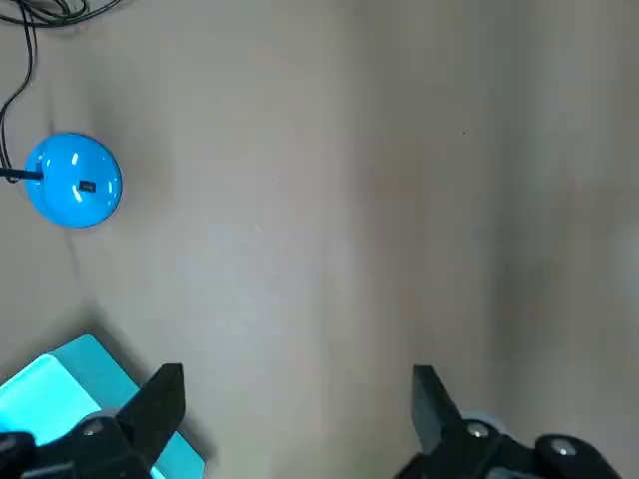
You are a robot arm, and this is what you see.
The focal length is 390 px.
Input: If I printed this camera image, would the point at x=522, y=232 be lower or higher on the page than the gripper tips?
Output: higher
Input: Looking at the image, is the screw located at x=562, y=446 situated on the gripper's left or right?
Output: right
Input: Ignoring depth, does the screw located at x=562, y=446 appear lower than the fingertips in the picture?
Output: yes
